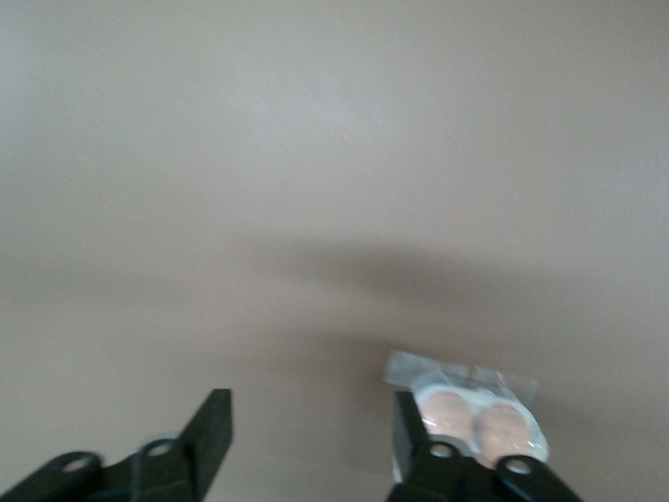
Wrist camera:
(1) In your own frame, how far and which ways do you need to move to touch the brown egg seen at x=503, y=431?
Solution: right by 136 millimeters, down by 84 millimeters, forward by 136 millimeters
